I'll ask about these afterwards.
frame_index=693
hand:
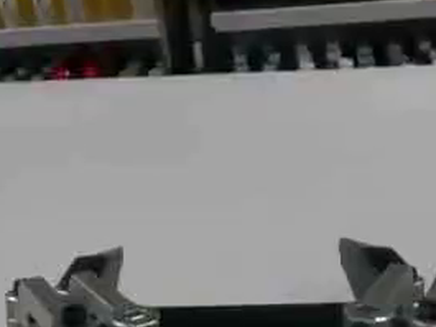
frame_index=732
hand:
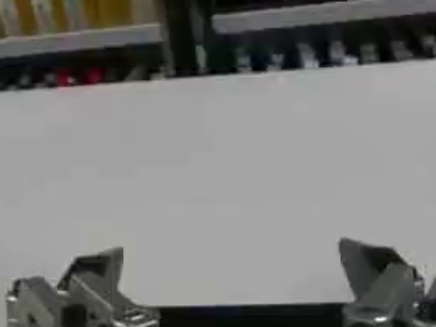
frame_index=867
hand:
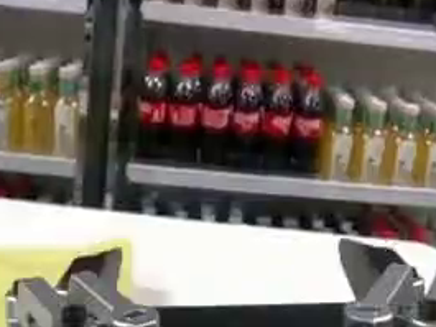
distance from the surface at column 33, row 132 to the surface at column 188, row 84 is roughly 36 cm
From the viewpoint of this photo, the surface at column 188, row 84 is 122 cm away.
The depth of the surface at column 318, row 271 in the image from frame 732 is 34 cm.
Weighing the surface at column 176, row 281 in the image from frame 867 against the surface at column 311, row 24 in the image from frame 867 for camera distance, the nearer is the surface at column 176, row 281 in the image from frame 867.
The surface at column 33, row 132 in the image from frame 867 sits 122 cm from the camera.
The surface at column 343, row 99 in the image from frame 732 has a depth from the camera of 56 cm.
